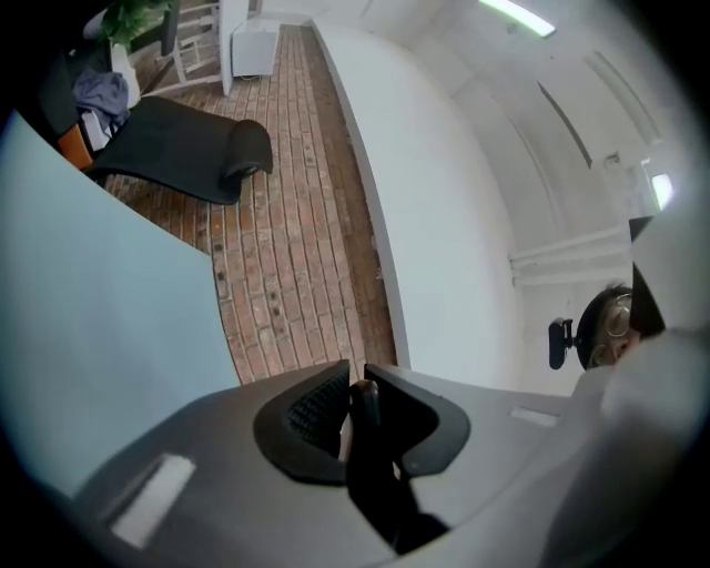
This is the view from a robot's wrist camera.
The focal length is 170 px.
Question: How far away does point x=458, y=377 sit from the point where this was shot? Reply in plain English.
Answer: Approximately 798 mm.

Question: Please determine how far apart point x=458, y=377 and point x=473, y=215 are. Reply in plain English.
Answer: Somewhere around 1053 mm.

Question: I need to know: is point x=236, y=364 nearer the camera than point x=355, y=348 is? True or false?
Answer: true

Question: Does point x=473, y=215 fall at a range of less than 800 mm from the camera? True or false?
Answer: false

